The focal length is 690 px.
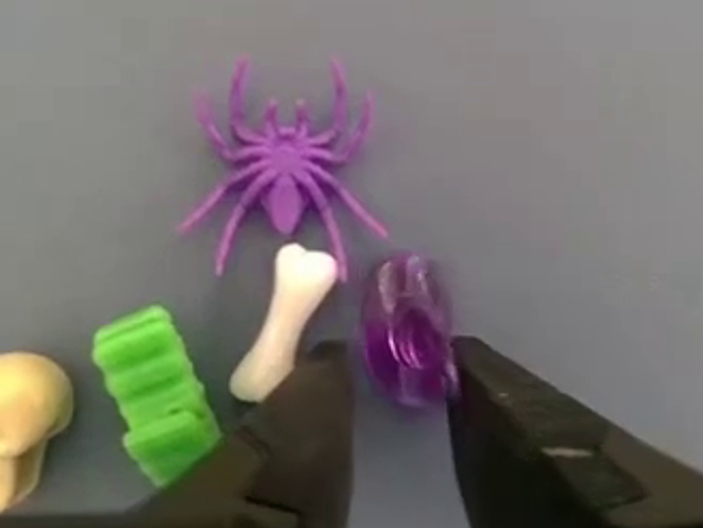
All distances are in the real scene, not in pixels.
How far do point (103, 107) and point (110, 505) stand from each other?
59 millimetres

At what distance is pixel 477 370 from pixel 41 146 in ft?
0.23

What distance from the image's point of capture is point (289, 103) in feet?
0.35

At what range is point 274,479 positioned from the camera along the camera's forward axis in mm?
64

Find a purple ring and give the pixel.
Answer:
(404, 332)

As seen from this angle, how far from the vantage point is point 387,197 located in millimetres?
108

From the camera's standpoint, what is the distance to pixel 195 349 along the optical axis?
10.4 cm

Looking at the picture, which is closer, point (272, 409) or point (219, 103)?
point (272, 409)

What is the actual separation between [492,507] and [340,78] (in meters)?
0.06

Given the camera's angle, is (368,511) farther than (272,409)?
Yes

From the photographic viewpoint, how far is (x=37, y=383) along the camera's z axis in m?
0.09

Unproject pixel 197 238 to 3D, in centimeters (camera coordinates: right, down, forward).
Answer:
(-2.3, -0.4, 10.4)

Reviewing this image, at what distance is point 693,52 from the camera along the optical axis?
115 millimetres

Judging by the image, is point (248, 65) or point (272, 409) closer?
point (272, 409)

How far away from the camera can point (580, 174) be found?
0.11 metres

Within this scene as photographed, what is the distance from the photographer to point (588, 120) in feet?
0.37

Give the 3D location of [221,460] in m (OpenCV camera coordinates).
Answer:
(-0.013, 0.019, 0.068)

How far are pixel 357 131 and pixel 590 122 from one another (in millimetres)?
38
